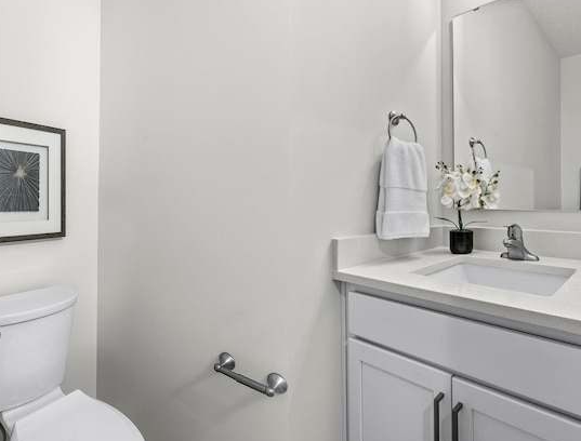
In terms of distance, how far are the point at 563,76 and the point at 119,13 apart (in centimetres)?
185

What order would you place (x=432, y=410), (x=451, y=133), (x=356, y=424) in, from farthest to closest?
(x=451, y=133), (x=356, y=424), (x=432, y=410)

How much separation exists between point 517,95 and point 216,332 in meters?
1.48

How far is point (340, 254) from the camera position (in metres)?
1.09

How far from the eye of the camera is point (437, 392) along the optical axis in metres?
0.88

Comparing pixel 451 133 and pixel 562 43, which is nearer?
pixel 562 43

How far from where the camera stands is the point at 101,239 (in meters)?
1.69

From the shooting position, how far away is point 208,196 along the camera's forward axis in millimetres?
1179

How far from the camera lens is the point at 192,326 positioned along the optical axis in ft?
4.10

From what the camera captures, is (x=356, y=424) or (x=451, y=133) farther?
(x=451, y=133)

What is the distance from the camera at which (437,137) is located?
5.31ft

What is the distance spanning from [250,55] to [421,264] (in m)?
0.90

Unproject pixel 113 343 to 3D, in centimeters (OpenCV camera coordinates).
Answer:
(-84, 58, 163)

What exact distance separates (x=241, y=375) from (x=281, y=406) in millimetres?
157

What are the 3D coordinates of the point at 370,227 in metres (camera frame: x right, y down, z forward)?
(0.28, 0.03, 1.23)

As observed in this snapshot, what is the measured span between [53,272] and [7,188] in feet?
1.34

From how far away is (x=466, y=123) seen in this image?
5.07ft

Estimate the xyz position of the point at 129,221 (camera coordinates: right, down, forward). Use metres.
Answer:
(-0.72, 0.00, 1.53)

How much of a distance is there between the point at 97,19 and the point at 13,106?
61cm

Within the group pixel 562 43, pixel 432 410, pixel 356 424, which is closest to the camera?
pixel 432 410

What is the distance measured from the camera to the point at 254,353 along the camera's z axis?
3.47 feet

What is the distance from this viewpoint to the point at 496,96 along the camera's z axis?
148 cm

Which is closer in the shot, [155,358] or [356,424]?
[356,424]
